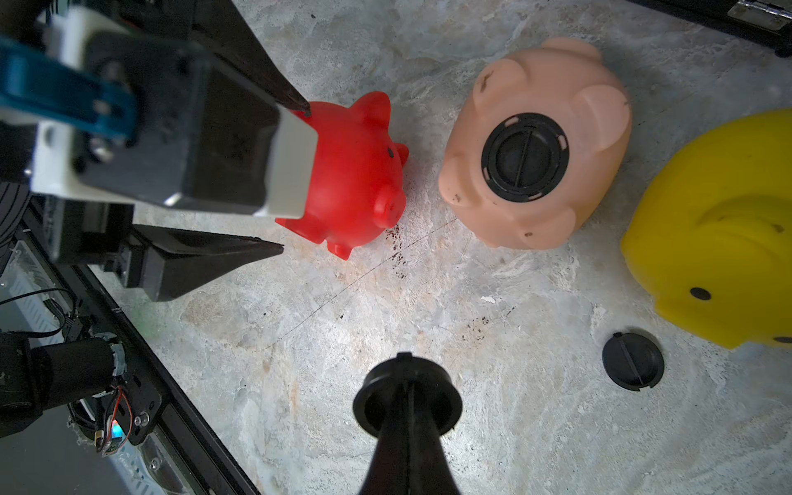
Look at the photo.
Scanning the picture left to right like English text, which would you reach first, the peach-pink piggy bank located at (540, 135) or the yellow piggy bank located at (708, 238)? the peach-pink piggy bank
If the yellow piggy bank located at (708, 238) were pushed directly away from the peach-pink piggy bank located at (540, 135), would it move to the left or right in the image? right
